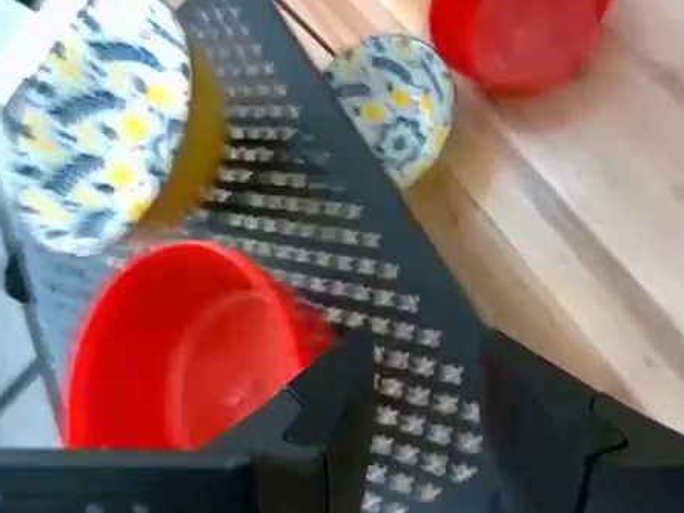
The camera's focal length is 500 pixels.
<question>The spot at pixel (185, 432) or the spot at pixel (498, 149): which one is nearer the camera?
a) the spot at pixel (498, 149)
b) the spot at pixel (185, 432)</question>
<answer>b</answer>
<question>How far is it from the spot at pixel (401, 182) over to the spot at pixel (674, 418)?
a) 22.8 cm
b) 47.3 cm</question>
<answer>a</answer>
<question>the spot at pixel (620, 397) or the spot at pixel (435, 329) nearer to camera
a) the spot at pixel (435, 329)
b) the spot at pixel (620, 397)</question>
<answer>a</answer>
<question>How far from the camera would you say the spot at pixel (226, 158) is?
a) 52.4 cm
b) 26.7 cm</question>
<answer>b</answer>
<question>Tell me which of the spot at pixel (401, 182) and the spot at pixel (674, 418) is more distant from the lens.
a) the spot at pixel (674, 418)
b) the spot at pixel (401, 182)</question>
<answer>b</answer>
